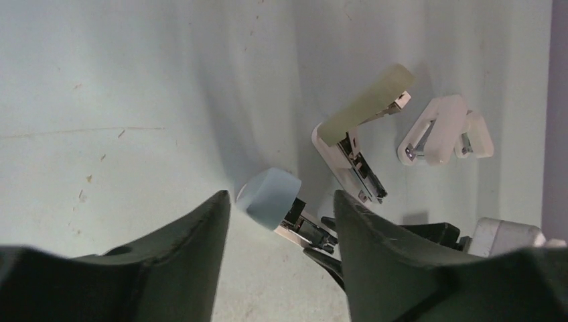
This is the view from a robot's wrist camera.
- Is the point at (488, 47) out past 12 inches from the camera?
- yes
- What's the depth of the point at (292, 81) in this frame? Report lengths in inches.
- 10.3 inches
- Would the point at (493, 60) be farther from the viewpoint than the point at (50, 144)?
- yes
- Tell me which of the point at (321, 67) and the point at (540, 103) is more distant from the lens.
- the point at (540, 103)
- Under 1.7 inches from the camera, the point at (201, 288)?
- no
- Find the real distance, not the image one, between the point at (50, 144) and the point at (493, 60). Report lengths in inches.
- 22.2 inches
